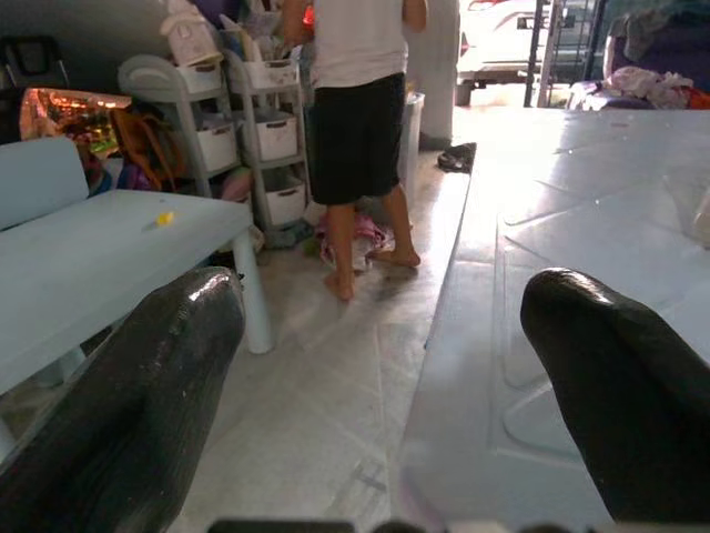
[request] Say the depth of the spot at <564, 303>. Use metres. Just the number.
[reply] 0.089
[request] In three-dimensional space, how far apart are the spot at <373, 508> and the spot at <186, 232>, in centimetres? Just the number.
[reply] 71.2
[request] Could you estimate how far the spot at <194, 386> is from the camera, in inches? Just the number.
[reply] 2.9
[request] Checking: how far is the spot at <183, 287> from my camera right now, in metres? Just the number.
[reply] 0.082
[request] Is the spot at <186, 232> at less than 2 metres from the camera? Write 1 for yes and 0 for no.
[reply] 1
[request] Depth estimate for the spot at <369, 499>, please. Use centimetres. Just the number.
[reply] 92.6
